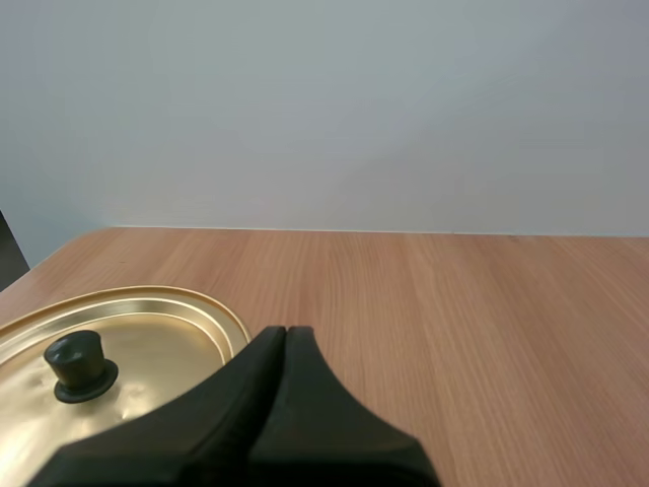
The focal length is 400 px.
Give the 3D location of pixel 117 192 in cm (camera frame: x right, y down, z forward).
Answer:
(-27.3, -6.4, 49.8)

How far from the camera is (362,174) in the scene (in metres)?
0.467

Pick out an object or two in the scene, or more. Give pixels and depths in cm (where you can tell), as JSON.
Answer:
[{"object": "lid", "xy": [153, 350]}, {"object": "black knob", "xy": [77, 363], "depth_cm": 17.9}]

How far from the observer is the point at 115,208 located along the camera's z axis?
1.675 ft

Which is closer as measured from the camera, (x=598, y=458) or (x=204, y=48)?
(x=598, y=458)

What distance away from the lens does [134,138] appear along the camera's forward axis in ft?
1.509

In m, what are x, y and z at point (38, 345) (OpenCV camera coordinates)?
(-0.175, 0.061, 0.232)

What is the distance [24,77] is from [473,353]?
53.9 centimetres

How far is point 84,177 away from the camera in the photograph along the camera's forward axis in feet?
1.605

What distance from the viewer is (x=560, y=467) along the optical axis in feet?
0.766

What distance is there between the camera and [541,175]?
1.500 ft

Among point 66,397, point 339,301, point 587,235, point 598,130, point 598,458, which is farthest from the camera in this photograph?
point 587,235

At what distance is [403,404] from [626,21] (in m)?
0.415

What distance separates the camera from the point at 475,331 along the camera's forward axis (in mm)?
339

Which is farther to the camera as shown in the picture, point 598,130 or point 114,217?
point 114,217

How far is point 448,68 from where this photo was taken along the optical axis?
0.406 metres

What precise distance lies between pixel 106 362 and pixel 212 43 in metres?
0.336

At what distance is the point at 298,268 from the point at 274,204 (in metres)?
0.106
